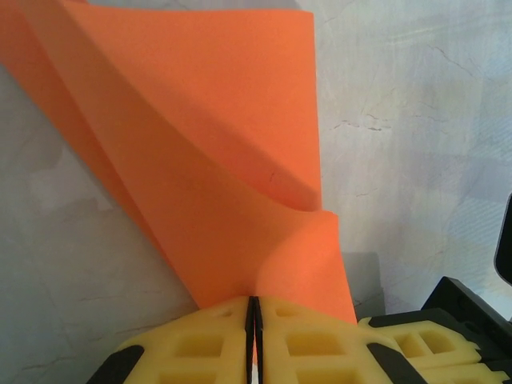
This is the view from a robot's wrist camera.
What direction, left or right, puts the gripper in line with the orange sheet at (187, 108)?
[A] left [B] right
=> [A] left
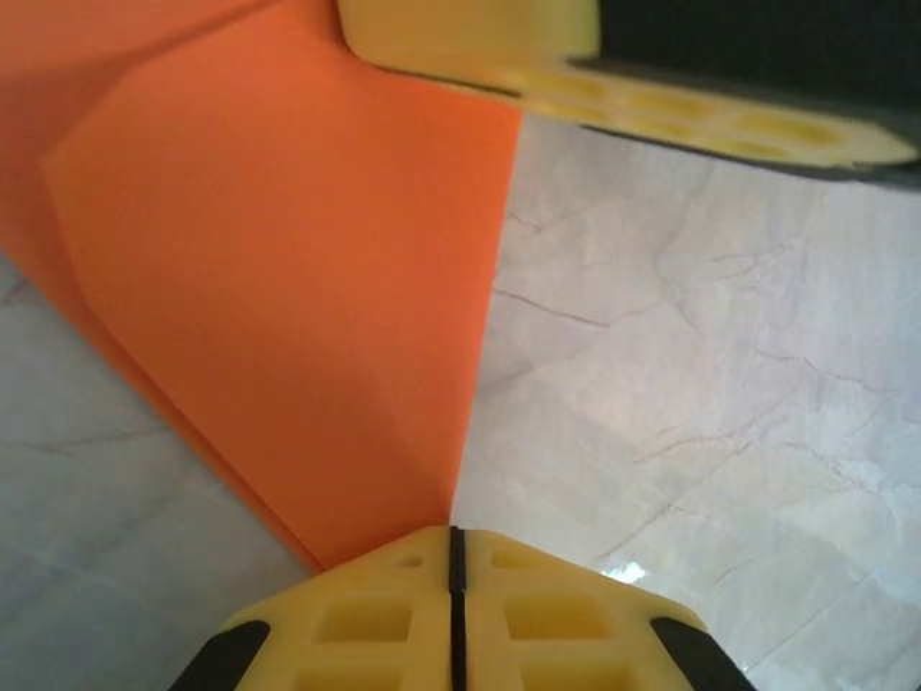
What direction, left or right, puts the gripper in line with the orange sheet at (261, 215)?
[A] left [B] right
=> [A] left
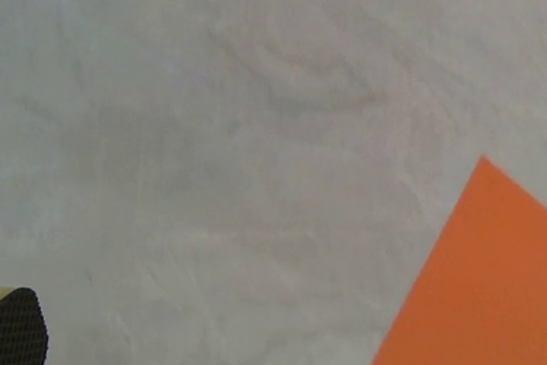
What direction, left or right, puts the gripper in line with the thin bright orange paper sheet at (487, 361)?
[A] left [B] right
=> [B] right
